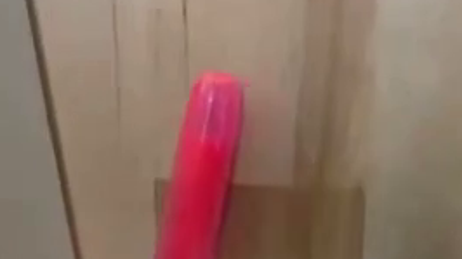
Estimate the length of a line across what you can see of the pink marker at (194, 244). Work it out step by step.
Real span ≈ 1.2 cm
Endpoints: (161, 239), (217, 249)
Span in pixels = √((217 − 161)² + (249 − 239)²) = 57 px
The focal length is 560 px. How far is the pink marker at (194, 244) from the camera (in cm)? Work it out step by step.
Depth = focal length × real span ÷ span in pixels = 560 × 1.2 ÷ 57 = 11.8 cm
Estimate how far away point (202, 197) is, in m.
0.111
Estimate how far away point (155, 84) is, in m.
0.113
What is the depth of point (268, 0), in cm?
10.3
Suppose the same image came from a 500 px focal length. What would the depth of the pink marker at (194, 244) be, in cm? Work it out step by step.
Depth = focal length × real span ÷ span in pixels = 500 × 1.2 ÷ 57 = 10.5 cm
